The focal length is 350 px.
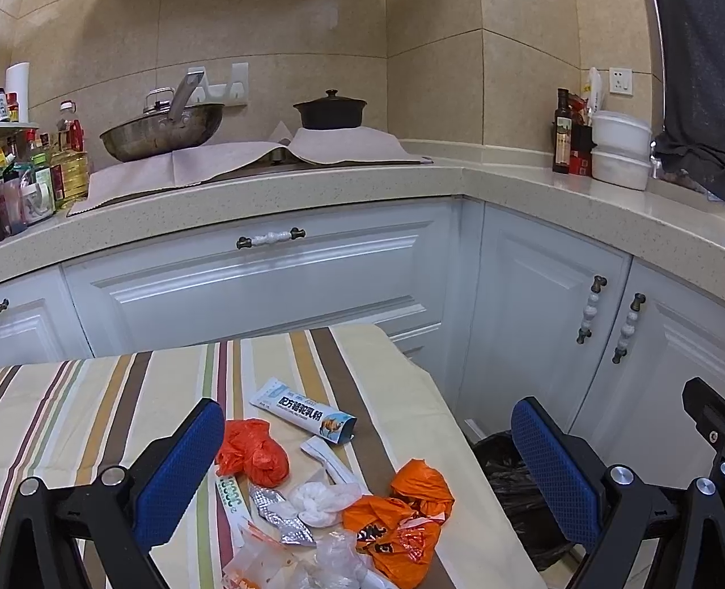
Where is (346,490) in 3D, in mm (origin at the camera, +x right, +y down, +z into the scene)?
(-13, 151, 240)

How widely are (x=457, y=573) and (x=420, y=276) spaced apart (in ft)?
2.046

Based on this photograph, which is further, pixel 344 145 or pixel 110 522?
pixel 344 145

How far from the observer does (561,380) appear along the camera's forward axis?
558 millimetres

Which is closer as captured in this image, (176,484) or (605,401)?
(176,484)

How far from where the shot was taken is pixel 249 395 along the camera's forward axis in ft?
1.285

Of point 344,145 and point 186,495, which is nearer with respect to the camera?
point 186,495

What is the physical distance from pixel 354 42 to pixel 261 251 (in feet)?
2.933

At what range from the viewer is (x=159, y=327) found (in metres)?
0.557

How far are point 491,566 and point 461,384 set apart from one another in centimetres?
70.5

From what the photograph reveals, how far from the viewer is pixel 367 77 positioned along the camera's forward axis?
1.056m

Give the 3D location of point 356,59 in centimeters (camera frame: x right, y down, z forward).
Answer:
(-2.4, -81.1, 101.1)

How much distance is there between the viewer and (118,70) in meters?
0.706

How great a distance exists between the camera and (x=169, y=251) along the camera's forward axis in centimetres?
51.4

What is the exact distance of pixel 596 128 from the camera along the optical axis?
0.694 m

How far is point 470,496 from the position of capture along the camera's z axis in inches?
10.27

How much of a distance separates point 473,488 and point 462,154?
793 mm

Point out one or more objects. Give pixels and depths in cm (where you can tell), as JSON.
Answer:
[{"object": "wok", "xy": [161, 130], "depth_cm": 56.8}, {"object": "orange plastic bag", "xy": [402, 522], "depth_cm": 21.3}, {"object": "foil strip", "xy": [278, 514], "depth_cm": 23.5}, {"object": "striped tablecloth", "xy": [56, 426]}, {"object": "black pot", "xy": [331, 107], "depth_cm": 76.4}, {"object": "red-orange bag ball", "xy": [253, 452], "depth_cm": 26.6}]
